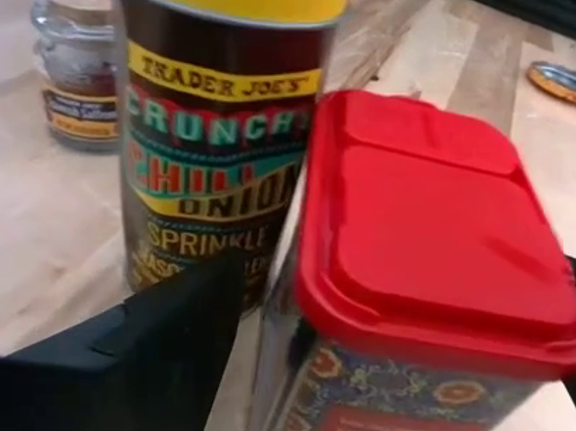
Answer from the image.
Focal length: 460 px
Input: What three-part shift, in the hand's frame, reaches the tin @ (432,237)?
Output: right: 0.006 metres, up: 0.025 metres, back: 0.033 metres
